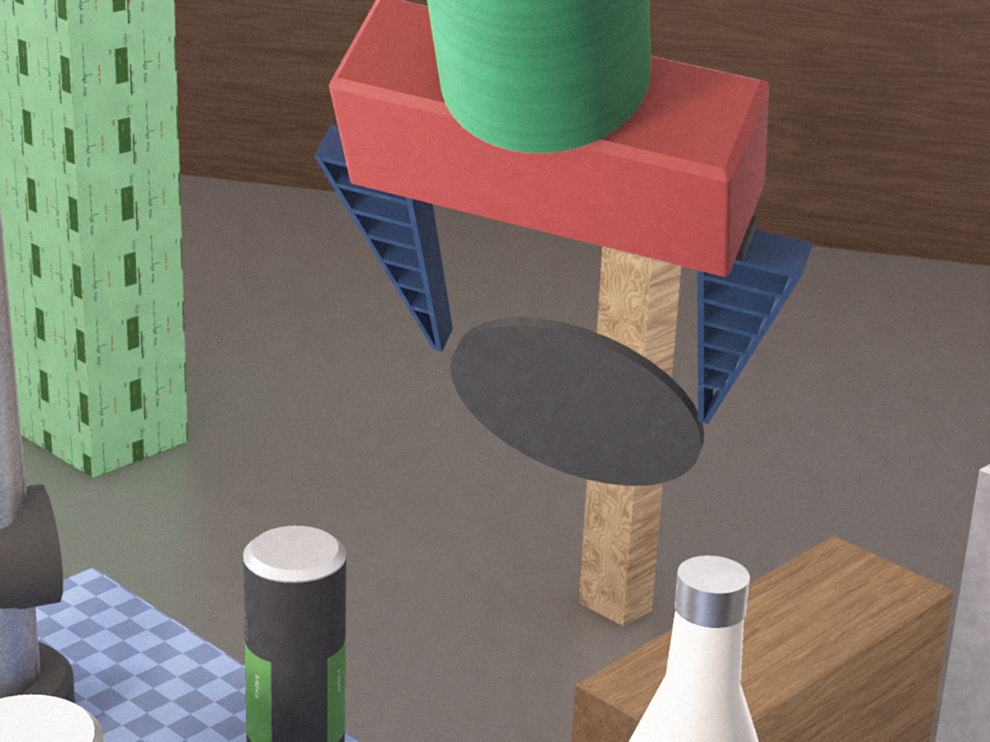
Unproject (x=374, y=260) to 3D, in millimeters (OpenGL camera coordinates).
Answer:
(-244, 222, -4016)

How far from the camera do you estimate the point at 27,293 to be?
10.257 feet

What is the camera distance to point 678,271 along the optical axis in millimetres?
2629

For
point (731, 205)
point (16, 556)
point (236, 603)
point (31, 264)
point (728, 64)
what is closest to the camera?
point (731, 205)

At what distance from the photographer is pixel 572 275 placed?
398.6cm

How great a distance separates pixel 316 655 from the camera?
103.0 cm

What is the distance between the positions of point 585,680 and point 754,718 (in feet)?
0.633

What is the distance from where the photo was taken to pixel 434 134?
24.68 inches

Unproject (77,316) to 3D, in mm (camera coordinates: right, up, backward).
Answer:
(-636, 84, -3041)

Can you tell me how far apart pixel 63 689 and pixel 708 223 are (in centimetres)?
59.7

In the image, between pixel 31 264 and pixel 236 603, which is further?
pixel 31 264

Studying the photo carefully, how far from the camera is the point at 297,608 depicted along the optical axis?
39.91 inches

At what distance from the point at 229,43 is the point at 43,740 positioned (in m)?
3.492

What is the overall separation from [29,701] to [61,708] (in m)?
0.017

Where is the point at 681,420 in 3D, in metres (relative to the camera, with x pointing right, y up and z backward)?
(0.070, -0.019, -0.748)

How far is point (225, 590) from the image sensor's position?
286.9cm

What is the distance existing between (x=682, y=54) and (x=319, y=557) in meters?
3.177

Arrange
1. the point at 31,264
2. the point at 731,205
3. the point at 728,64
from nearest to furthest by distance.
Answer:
the point at 731,205 → the point at 31,264 → the point at 728,64

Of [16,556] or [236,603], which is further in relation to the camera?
[236,603]

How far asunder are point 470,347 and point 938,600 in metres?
1.778

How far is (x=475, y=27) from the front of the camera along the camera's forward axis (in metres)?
0.560

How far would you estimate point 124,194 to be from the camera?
9.865 ft

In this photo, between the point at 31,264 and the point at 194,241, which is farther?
the point at 194,241
